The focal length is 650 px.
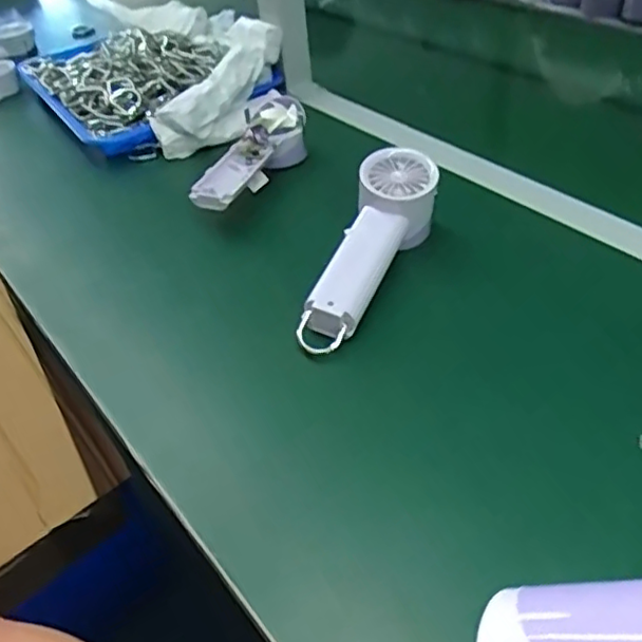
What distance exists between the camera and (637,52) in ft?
3.086

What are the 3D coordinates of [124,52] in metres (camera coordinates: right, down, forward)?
(-0.246, -0.335, 0.806)

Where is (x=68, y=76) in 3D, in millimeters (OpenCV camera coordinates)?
(-321, -311, 821)

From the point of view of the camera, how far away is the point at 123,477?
57.3 centimetres

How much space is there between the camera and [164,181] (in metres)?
0.693

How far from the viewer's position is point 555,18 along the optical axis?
39.29 inches

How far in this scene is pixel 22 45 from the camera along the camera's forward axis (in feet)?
3.321

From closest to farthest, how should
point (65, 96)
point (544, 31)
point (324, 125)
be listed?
point (324, 125)
point (65, 96)
point (544, 31)

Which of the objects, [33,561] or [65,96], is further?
[65,96]

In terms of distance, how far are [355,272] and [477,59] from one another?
0.815m

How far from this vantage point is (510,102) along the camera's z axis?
1.092m

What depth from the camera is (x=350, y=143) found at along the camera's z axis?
0.697 meters

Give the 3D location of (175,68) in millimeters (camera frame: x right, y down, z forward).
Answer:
(-180, -313, 799)

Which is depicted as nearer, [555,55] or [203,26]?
[203,26]

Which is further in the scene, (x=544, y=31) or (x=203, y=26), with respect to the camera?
(x=544, y=31)

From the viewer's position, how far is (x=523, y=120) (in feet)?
3.526

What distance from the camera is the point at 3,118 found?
0.865 meters

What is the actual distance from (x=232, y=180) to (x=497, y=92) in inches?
28.40

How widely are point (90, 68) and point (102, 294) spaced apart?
0.976 feet

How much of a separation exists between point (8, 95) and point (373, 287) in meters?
0.662

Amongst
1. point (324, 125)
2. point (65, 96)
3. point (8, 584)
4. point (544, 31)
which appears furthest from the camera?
point (544, 31)

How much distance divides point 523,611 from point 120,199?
646 mm

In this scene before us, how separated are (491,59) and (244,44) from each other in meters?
0.544
